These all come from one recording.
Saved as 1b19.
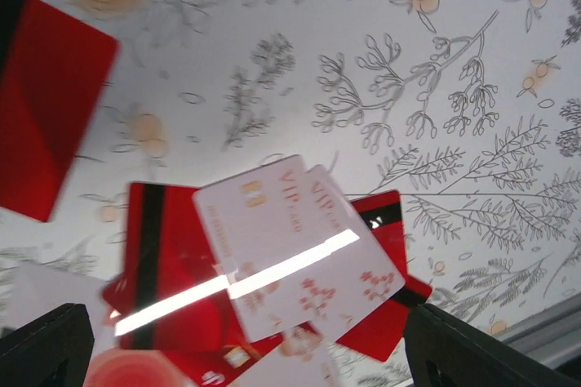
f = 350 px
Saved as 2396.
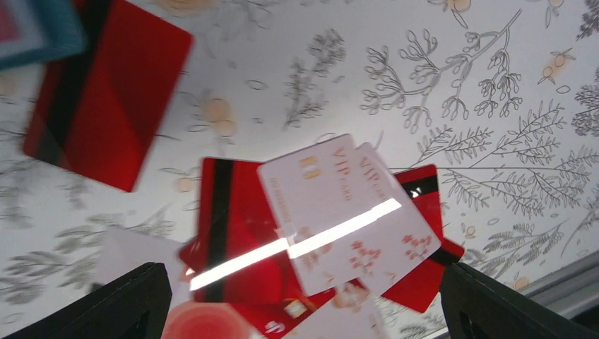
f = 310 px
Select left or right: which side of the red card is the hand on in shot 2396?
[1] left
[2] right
2
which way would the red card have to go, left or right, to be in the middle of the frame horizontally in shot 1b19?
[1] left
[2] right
2
